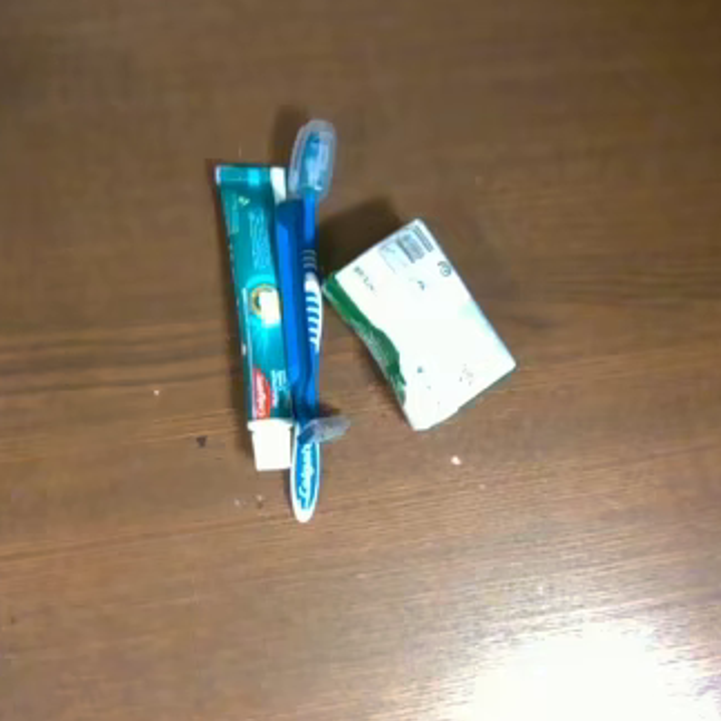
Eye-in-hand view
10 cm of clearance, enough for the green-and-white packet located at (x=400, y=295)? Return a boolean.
True

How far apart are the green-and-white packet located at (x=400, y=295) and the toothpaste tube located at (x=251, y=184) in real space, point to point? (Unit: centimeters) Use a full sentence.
The green-and-white packet located at (x=400, y=295) and the toothpaste tube located at (x=251, y=184) sit about 9.2 cm from each other.

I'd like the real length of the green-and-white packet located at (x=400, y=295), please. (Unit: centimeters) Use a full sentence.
From one end to the other, the green-and-white packet located at (x=400, y=295) is roughly 8.3 cm.

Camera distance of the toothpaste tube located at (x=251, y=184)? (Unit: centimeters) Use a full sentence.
The toothpaste tube located at (x=251, y=184) is at a depth of 35.3 cm.

